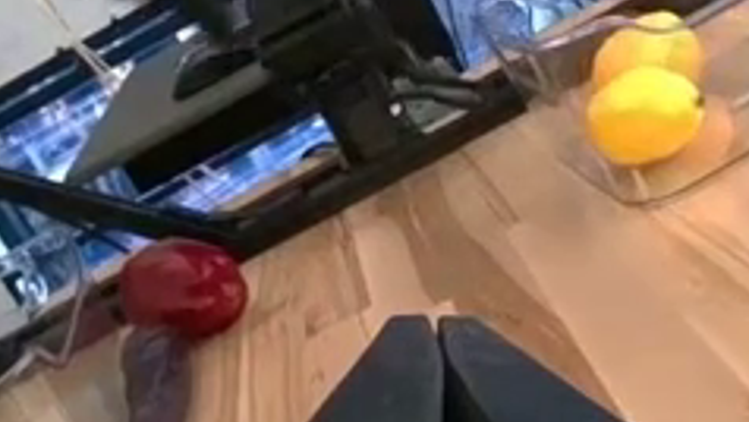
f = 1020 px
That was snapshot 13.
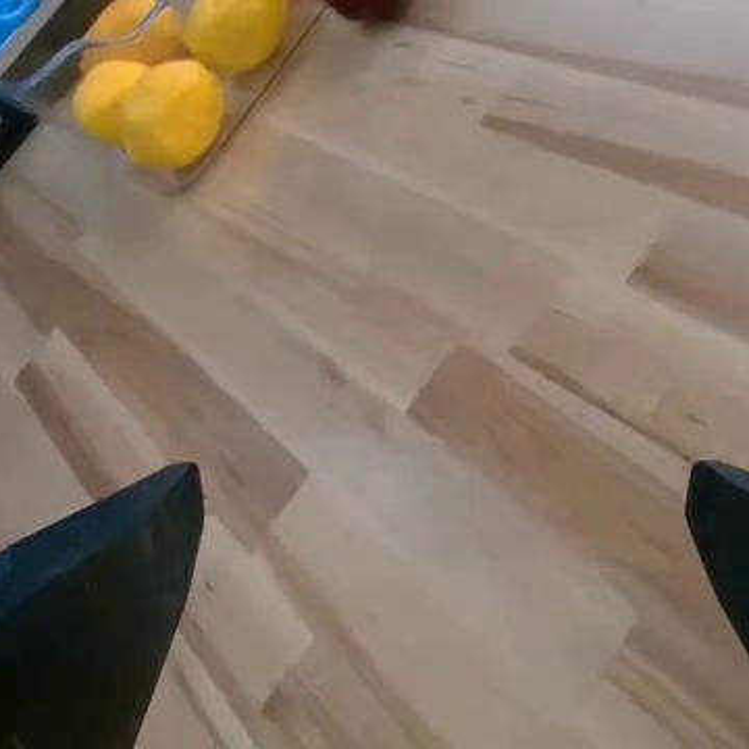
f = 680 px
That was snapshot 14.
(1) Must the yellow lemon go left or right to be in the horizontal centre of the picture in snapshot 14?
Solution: right
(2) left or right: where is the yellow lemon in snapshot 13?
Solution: right
